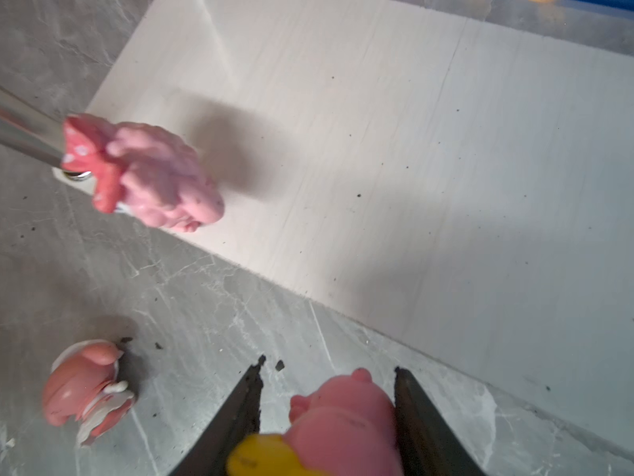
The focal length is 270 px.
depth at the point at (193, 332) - 22.4 centimetres
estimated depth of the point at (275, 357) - 21.1 centimetres
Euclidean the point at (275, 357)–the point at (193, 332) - 7.2 centimetres
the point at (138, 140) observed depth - 11.9 centimetres
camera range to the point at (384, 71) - 17.1 centimetres
